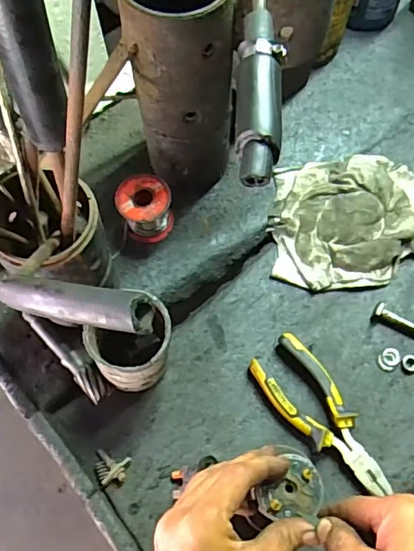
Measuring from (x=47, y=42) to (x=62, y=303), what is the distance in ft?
0.441

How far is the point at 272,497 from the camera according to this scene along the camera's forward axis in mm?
390

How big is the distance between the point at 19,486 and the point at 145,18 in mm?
1150

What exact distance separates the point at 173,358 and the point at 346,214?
23.6 centimetres

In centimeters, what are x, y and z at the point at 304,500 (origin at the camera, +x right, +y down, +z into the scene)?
(7.4, 17.1, 38.9)

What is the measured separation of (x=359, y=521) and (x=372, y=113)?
1.505 ft

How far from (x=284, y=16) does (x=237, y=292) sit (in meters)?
0.264

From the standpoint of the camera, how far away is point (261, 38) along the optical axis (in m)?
0.333

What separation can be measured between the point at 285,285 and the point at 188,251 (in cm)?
11.0

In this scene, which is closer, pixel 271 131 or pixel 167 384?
pixel 271 131

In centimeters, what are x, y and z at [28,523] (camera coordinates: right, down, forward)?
(-40.7, 56.8, 117.9)

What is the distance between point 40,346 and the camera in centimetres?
50.5

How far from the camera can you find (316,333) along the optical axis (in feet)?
1.715

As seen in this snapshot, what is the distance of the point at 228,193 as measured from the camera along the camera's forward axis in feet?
1.877

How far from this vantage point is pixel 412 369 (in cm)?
50.3

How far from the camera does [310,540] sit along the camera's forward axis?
1.220 ft

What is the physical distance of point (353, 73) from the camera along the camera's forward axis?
636 mm

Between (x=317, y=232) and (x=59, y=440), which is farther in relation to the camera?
(x=317, y=232)

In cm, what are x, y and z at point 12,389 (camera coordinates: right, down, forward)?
(-18.4, 10.8, 48.4)

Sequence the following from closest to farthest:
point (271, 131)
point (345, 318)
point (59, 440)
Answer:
point (271, 131)
point (59, 440)
point (345, 318)

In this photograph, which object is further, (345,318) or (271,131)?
(345,318)

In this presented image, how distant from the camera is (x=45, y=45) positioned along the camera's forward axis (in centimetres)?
25.4

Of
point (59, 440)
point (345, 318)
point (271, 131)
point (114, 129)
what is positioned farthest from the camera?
point (114, 129)
